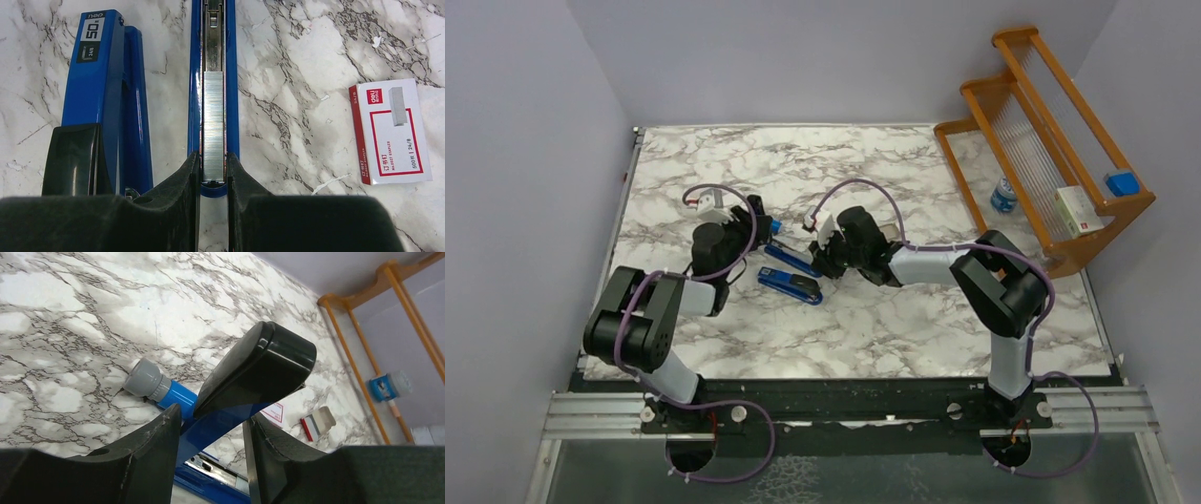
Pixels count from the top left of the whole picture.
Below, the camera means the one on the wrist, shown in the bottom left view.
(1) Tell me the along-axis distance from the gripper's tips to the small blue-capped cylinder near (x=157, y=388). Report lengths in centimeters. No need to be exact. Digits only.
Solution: 4
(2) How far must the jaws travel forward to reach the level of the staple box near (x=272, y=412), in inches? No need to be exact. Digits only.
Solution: 3
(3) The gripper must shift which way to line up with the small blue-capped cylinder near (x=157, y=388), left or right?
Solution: left
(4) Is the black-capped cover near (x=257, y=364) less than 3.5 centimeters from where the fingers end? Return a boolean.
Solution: False
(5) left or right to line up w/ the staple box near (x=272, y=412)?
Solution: right
